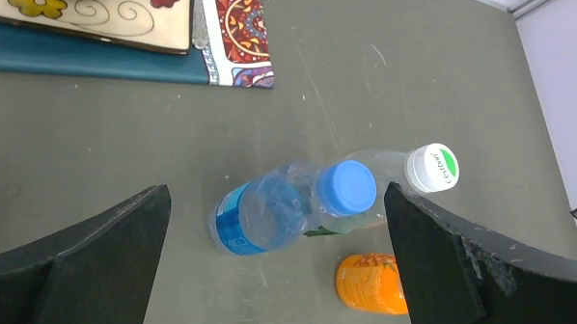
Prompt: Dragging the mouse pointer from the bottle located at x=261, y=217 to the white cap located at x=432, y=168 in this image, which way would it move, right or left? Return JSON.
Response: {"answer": "right"}

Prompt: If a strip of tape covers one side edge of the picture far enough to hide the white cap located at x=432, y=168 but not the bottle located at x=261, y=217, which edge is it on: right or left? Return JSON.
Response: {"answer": "right"}

